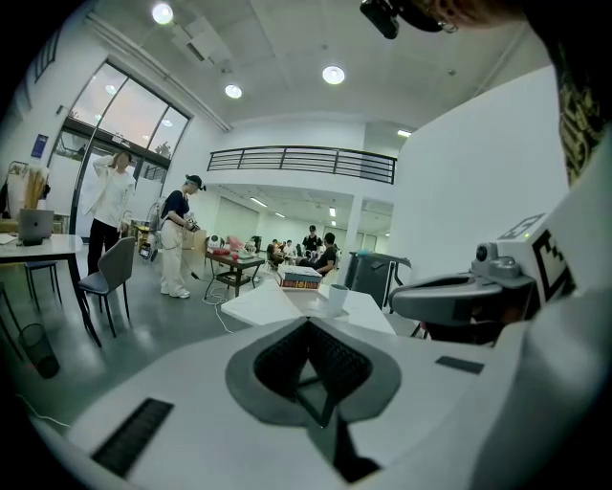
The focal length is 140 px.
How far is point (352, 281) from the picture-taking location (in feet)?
7.941

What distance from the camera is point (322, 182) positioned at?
11.181 ft

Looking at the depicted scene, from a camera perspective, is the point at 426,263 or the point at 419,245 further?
the point at 419,245

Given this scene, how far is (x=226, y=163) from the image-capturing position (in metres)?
4.351

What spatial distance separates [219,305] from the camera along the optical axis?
1.653 metres

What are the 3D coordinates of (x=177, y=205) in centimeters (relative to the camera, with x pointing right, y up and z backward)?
(-154.7, 49.1, -135.3)

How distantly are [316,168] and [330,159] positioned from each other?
0.470 metres

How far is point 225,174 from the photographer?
13.795 ft

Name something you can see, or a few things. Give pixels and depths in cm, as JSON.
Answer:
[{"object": "cup", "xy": [337, 299], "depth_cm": 57.8}]

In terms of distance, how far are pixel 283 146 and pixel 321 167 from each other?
143.4 centimetres

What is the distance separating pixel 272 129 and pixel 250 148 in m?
1.001

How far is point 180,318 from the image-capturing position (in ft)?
3.870

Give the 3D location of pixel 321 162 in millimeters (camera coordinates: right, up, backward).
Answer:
(396, 2256, -3546)

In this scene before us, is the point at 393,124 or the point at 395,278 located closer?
the point at 395,278

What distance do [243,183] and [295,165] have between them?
1.677 metres

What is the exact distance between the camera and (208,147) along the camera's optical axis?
14.033ft

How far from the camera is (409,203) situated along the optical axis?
2.155 m
